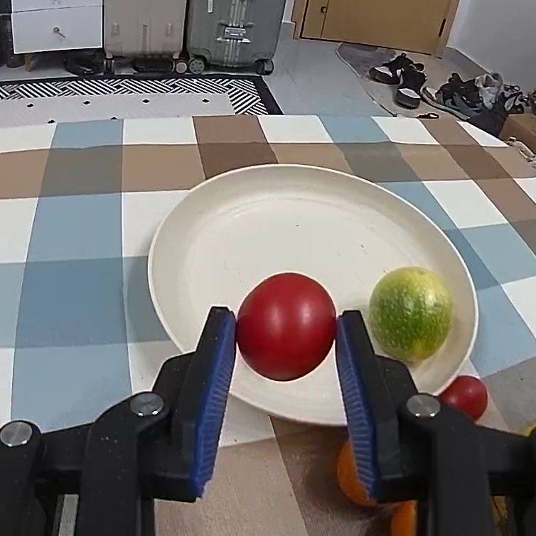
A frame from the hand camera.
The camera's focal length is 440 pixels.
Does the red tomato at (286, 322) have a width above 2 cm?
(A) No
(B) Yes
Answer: B
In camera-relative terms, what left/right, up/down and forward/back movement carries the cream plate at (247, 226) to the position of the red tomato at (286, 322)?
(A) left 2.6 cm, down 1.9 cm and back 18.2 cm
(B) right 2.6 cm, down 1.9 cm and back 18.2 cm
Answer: B
